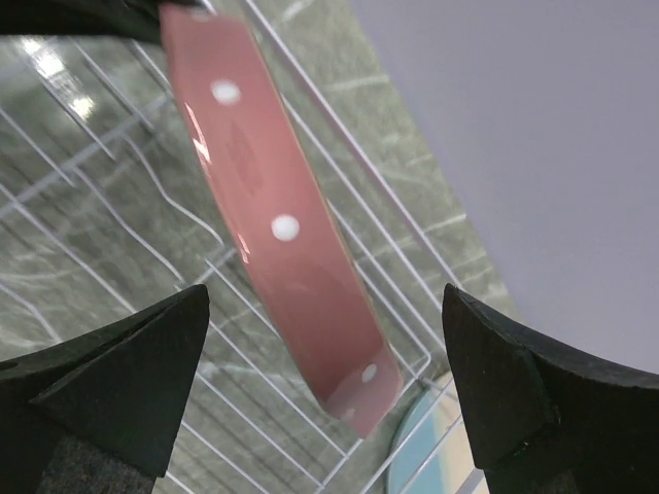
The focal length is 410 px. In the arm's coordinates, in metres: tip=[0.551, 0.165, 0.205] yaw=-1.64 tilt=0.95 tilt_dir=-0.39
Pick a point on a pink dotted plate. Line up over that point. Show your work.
Pink dotted plate: pixel (271, 203)
Going straight down, the gripper lands at: (322, 294)
Error right in the picture: about -0.029 m
Error up in the picture: about 0.029 m
Picture right, in the arm's axes = (cos(yaw), sin(yaw)) = (cos(-1.64), sin(-1.64)) = (-0.069, -0.998)
Picture up, in the arm's axes = (-sin(yaw), cos(yaw)) = (0.998, -0.069)
Move = error right * picture right + error up * picture up = -0.029 * (-0.069, -0.998) + 0.029 * (0.998, -0.069) = (0.031, 0.027) m
Goal = tip + move = (0.551, 0.165) + (0.031, 0.027) = (0.582, 0.192) m
Distance to move = sqrt(0.031^2 + 0.027^2) = 0.041 m
Lined up before the move (within 0.02 m)? 0.041 >= 0.02, so no
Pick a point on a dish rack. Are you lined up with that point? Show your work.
Dish rack: pixel (113, 226)
Going straight down, the gripper lands at: (322, 294)
Error right in the picture: about -0.089 m
Error up in the picture: about 0.032 m
Picture right, in the arm's axes = (cos(yaw), sin(yaw)) = (cos(-1.64), sin(-1.64)) = (-0.069, -0.998)
Picture up, in the arm's axes = (-sin(yaw), cos(yaw)) = (0.998, -0.069)
Move = error right * picture right + error up * picture up = -0.089 * (-0.069, -0.998) + 0.032 * (0.998, -0.069) = (0.038, 0.087) m
Goal = tip + move = (0.551, 0.165) + (0.038, 0.087) = (0.589, 0.252) m
Distance to move = sqrt(0.038^2 + 0.087^2) = 0.095 m
Lined up (within 0.02 m)? 0.095 >= 0.02, so no
